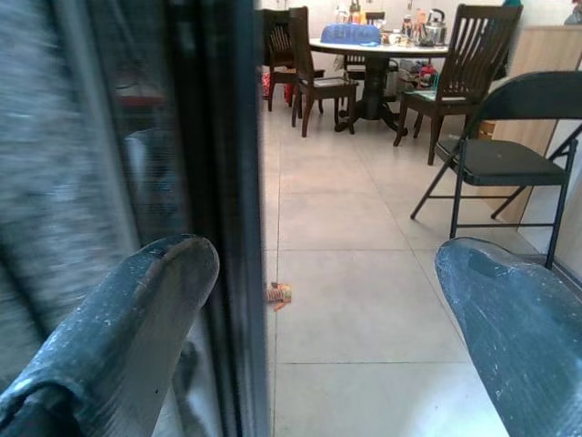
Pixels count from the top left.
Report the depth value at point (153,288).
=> Close to 6.7 centimeters.
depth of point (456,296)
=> Maybe 8.9 centimeters.
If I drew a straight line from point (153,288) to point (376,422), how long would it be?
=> Estimated: 96.7 centimeters.
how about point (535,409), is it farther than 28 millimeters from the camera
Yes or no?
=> yes
